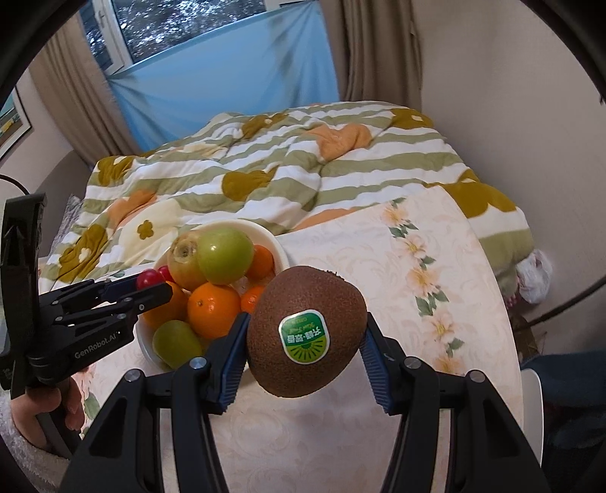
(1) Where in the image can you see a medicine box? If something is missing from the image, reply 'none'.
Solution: none
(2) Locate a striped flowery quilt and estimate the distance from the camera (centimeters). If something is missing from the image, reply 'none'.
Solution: (284, 167), 60 centimeters
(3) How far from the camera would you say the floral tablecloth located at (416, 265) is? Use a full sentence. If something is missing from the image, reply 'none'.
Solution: The depth of the floral tablecloth located at (416, 265) is 24 centimeters.
